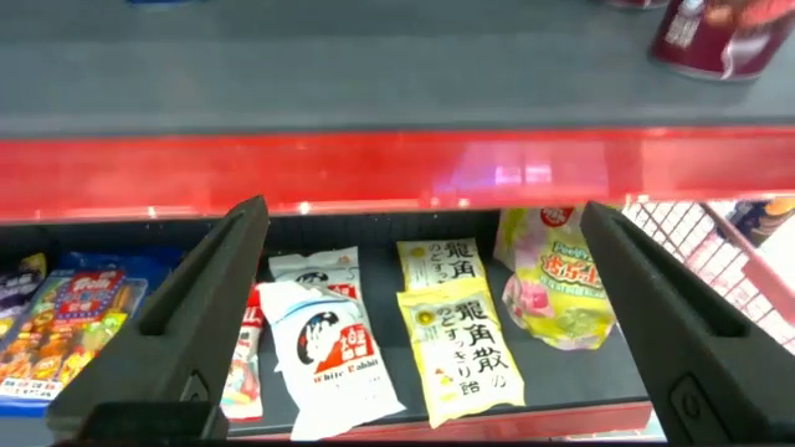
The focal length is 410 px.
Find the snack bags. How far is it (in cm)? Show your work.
Position in the image: (460, 335)
Opposite edges: (445, 283), (479, 412)
Span in the image = √((479 − 445)² + (412 − 283)²) = 133 px
Actual span ≈ 18.0 cm
Distance from the camera = focal length × actual span ÷ span in the image = 410 × 18.0 ÷ 133 = 55.5 cm
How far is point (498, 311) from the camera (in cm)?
59.9
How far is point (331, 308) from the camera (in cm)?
52.0
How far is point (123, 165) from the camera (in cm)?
19.6
